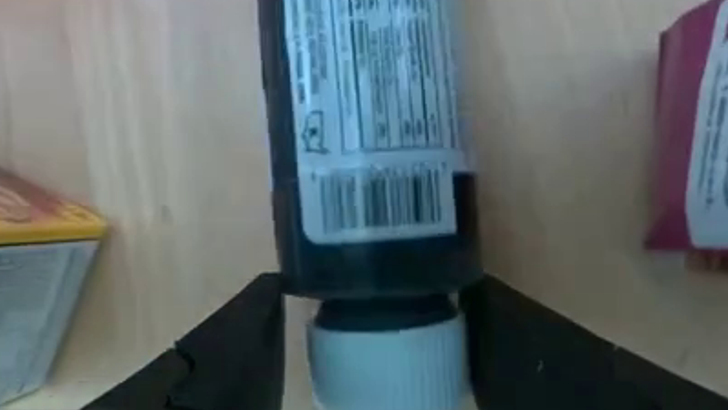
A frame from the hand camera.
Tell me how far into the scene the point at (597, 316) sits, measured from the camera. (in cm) Close to 11.5 cm.
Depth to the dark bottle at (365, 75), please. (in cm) The camera is 8.7 cm from the dark bottle at (365, 75).
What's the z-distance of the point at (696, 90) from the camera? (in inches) 3.7 in.
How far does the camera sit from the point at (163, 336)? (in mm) Close to 128 mm.
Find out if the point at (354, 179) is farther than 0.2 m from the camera no
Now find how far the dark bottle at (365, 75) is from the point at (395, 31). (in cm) Around 0.8 cm, point to point.
